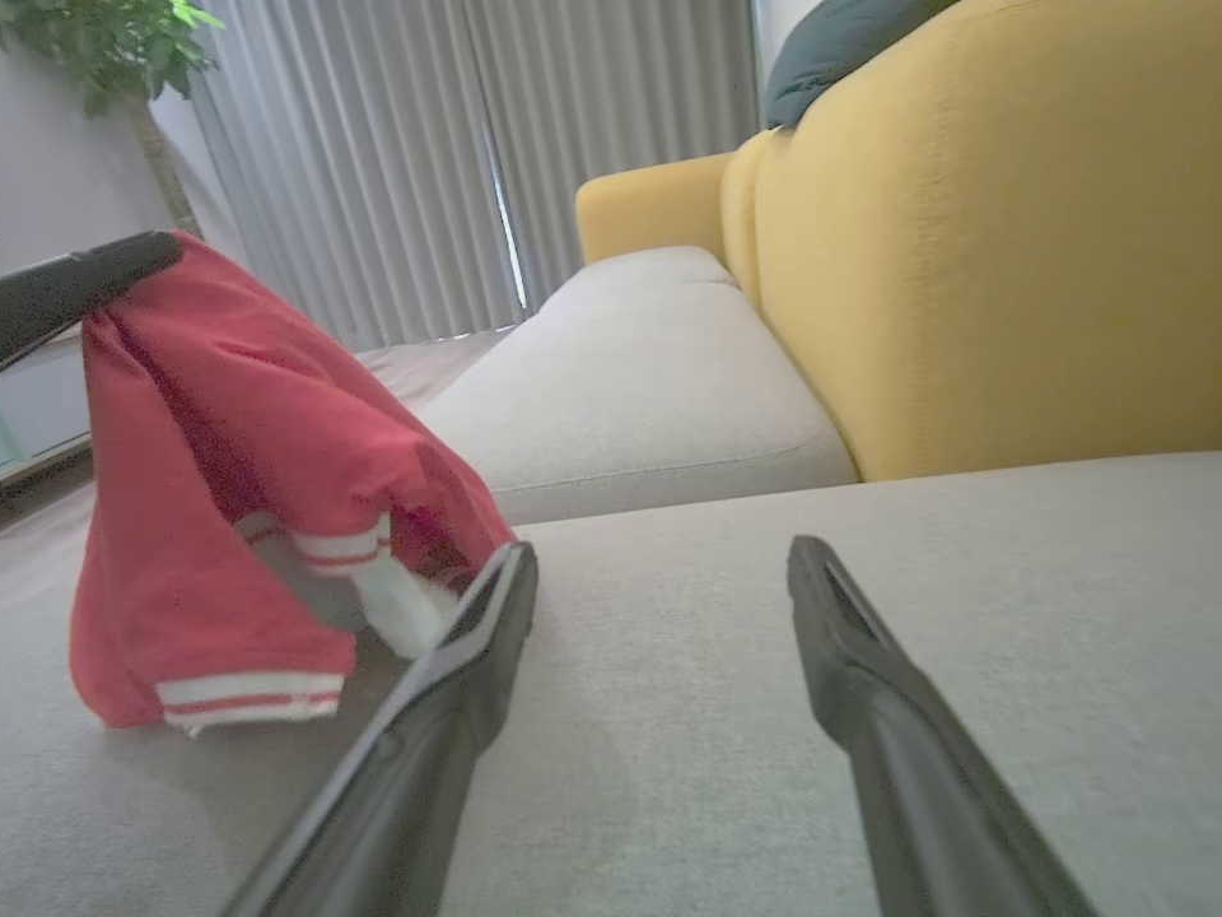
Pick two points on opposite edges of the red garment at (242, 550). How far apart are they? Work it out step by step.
Physical size ≈ 12.1 cm
Endpoints: (89, 397), (353, 661)
Size in the image = √((353 − 89)² + (661 − 397)²) = 373 px
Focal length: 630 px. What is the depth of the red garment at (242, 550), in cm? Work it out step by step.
Depth = focal length × physical size ÷ size in the image = 630 × 12.1 ÷ 373 = 20.4 cm
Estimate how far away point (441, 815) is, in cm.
7.1
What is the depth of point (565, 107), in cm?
322.2
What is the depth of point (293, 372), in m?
0.226
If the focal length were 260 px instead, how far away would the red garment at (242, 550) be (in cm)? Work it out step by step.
Depth = focal length × physical size ÷ size in the image = 260 × 12.1 ÷ 373 = 8.4 cm
